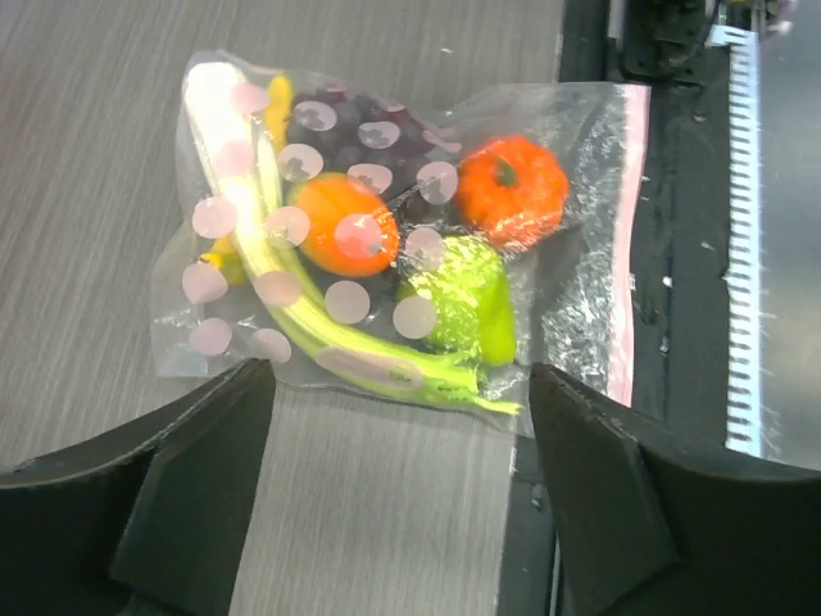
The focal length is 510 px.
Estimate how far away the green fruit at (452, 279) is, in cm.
31.6
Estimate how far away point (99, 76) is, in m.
0.419
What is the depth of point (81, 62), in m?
0.422
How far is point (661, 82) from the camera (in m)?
0.421
